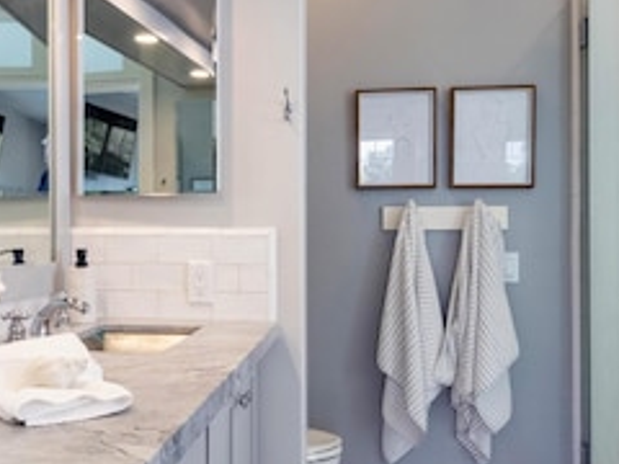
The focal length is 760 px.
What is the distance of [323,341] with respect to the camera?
3003 mm

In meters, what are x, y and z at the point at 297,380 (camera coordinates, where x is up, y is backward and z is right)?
(-0.40, -2.05, -0.04)

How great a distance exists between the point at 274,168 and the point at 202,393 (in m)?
1.01

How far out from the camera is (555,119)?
9.74 ft

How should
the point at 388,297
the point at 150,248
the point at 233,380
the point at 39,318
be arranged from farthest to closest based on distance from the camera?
1. the point at 388,297
2. the point at 150,248
3. the point at 39,318
4. the point at 233,380

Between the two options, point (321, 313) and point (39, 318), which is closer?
point (39, 318)

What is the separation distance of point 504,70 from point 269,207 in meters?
1.37

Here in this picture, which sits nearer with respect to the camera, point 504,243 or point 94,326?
point 94,326

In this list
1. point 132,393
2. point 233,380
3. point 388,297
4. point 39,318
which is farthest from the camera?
point 388,297

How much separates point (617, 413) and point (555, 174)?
2.91 ft

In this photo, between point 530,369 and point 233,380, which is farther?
point 530,369

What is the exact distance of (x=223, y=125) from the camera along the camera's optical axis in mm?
2047

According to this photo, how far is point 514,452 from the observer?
2.97 m

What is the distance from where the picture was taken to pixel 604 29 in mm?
2796

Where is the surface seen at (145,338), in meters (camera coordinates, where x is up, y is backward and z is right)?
(-0.28, -1.90, -0.43)

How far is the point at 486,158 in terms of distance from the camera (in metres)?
2.96

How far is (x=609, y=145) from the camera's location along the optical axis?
2774mm

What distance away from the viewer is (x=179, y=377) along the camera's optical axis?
1.23 meters

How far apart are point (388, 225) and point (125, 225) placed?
1203 mm

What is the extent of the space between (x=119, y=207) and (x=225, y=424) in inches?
34.1

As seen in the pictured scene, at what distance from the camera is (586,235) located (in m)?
2.92

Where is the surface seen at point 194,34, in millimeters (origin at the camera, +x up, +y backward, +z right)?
(540, -2054, -323)

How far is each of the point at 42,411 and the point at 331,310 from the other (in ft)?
6.95
